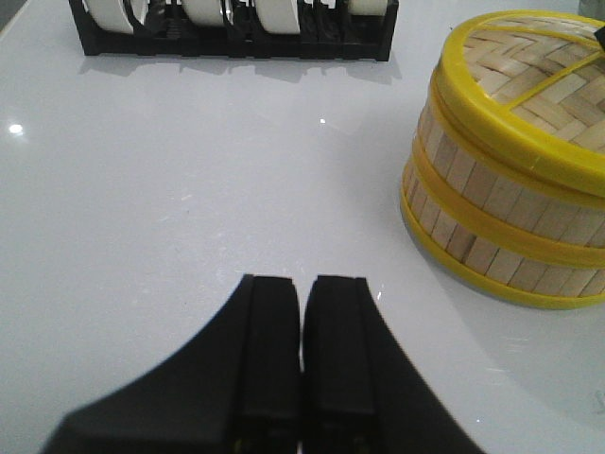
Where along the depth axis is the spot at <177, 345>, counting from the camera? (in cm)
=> Roughly 33.1 centimeters from the viewpoint.
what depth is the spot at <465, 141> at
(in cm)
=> The camera is 32.2 centimeters from the spot at <465, 141>.
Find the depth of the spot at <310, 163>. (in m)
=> 0.480 meters.
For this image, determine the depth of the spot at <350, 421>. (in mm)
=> Roughly 71 millimeters from the viewpoint.
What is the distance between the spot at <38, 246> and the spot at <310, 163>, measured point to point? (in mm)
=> My estimate is 257 millimeters.
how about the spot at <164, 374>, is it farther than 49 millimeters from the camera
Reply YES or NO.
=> YES
